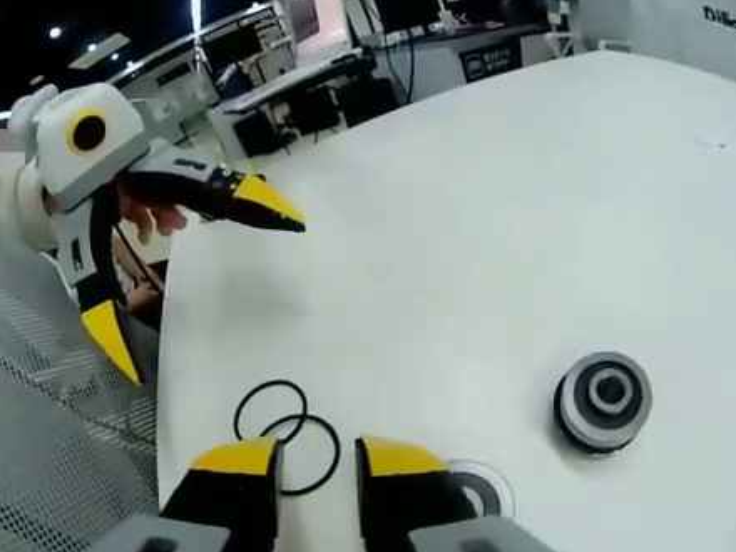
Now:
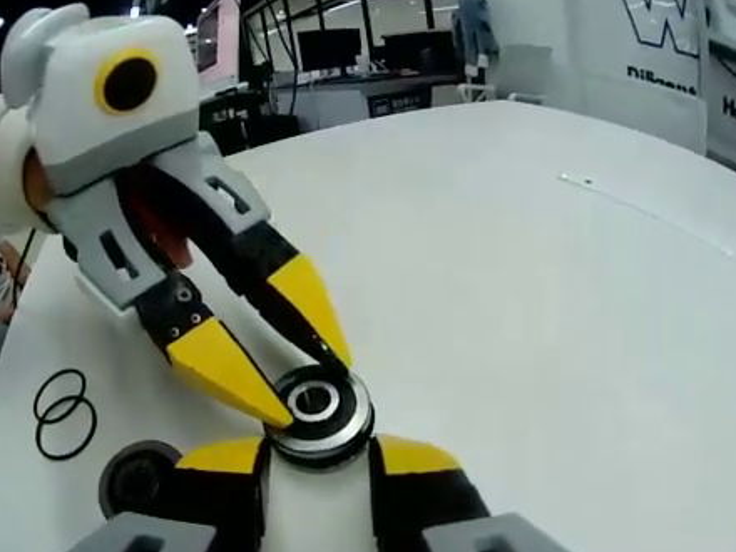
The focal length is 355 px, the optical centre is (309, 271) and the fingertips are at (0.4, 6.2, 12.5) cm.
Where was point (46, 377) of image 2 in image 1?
[245, 391]
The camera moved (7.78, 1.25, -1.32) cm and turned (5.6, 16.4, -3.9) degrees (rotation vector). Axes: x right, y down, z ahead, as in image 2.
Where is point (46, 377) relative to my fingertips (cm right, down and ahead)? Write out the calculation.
Same point in image 1: (245, 391)
Lens distortion: too large to triangulate
Depth ≈ 17.8 cm
Right of the camera ≈ -17.3 cm
Down from the camera ≈ 6.9 cm
Offset = (right, down, depth) - fingertips = (-17.3, 6.9, 17.8) - (0.4, 6.2, 12.5) = (-17.7, 0.7, 5.3) cm
Between the fingers? no
